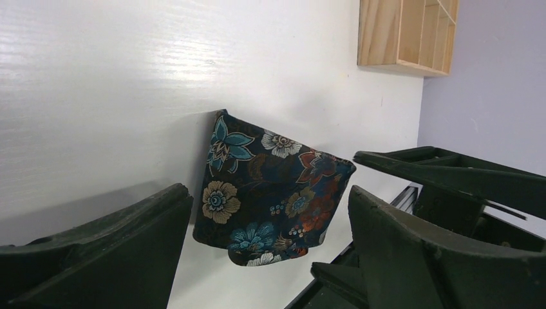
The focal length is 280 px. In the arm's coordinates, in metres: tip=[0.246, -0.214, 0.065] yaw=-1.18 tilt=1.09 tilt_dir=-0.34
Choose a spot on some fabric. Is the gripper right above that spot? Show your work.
Fabric: at (275, 181)
Going straight down, the gripper lands at: (245, 183)
Error right in the image ≈ 0.016 m
Error up in the image ≈ 0.000 m
Image right, in the arm's axes = (cos(yaw), sin(yaw)) = (cos(-1.18), sin(-1.18)) = (0.381, -0.925)
Image up, in the arm's axes = (-sin(yaw), cos(yaw)) = (0.925, 0.381)
Move = error right × image right + error up × image up = 0.016 × (0.381, -0.925) + 0.000 × (0.925, 0.381) = (0.006, -0.015) m
Target = tip + move = (0.246, -0.214) + (0.006, -0.015) = (0.252, -0.229) m
Distance to move = √(0.006² + (-0.015)²) = 0.016 m
Lined up (within 0.02 m)? 0.016 < 0.02, so yes
